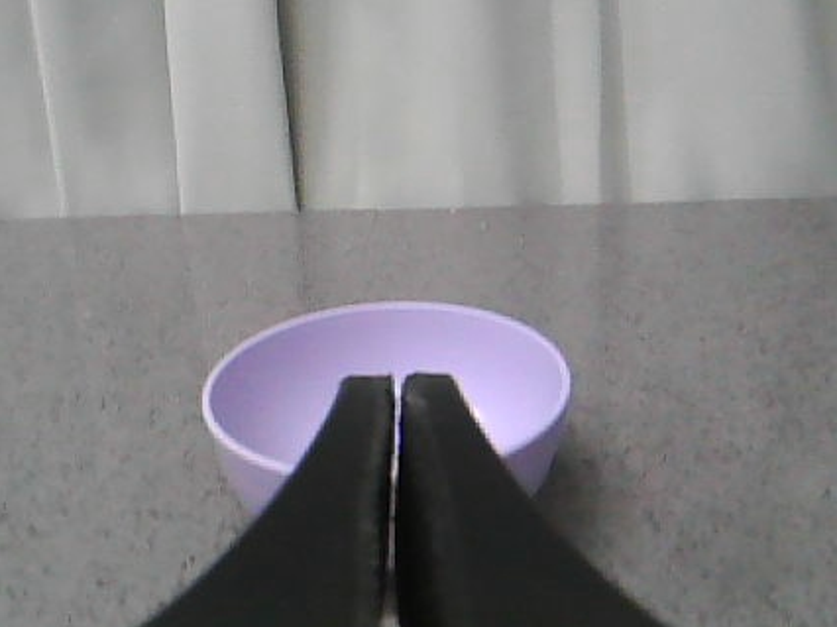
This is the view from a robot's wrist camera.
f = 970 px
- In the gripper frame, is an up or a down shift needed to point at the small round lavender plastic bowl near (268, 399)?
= Down.
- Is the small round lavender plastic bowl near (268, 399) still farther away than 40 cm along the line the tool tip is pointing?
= No.
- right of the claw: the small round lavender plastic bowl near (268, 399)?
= No.
